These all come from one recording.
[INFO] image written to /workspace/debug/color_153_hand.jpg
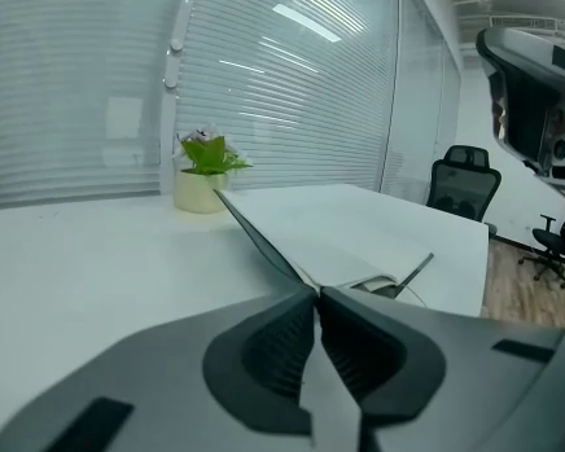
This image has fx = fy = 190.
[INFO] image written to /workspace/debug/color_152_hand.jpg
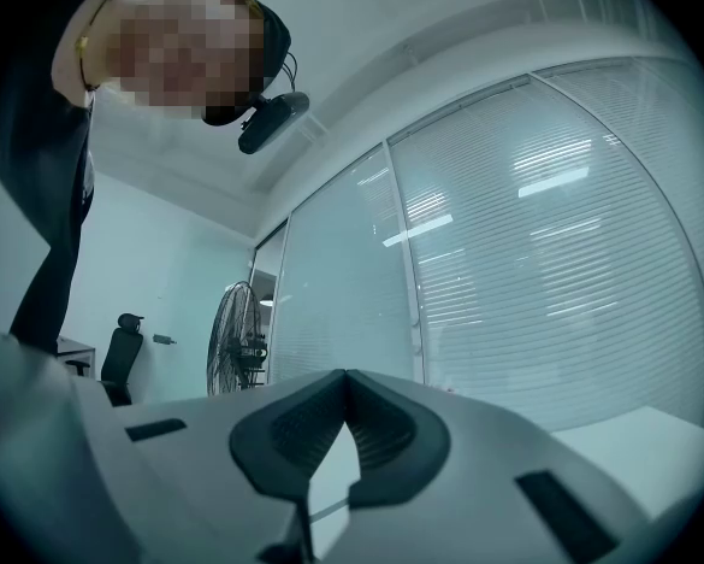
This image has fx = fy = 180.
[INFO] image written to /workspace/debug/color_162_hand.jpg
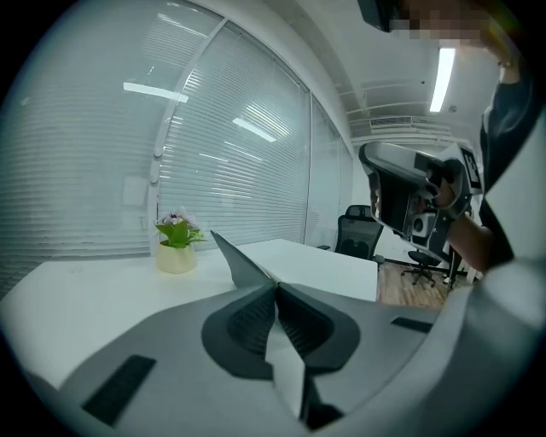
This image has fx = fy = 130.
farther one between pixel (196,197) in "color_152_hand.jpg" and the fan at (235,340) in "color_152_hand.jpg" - Pixel (196,197) in "color_152_hand.jpg"
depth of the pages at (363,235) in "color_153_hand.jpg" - 33.9 cm
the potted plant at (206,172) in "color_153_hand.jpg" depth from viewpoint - 35.4 cm
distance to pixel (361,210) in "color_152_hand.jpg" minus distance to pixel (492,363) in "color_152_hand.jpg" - 54.5 cm
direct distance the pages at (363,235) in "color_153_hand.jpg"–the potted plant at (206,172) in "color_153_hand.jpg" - 31.6 cm
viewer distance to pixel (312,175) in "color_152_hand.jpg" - 153.1 cm
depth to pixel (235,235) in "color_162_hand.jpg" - 63.7 cm
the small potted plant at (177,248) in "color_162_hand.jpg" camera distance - 29.1 cm
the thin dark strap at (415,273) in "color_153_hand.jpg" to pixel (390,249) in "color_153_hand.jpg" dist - 6.6 cm
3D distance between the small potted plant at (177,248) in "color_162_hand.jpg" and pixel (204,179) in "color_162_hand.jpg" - 32.9 cm
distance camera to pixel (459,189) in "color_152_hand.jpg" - 63.5 cm
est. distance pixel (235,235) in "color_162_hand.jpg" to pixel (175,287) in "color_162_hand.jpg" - 40.9 cm
